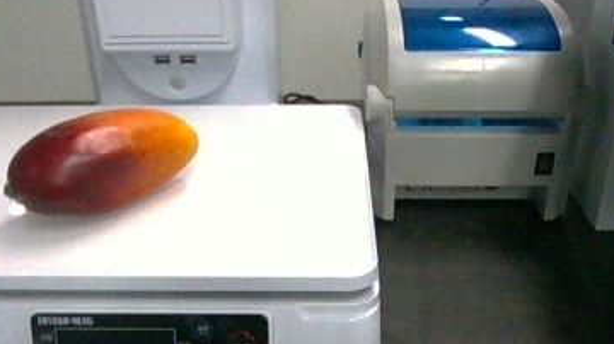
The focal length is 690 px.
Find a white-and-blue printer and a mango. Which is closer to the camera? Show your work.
White-and-blue printer: at (473, 74), depth: about 54.9 cm
Mango: at (101, 159), depth: about 40.0 cm
Comparison: 40.0 < 54.9
Closer: mango
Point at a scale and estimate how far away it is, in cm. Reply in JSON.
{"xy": [41, 303], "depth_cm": 37.6}
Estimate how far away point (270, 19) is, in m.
0.661
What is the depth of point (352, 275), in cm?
37.4
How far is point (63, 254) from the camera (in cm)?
38.9
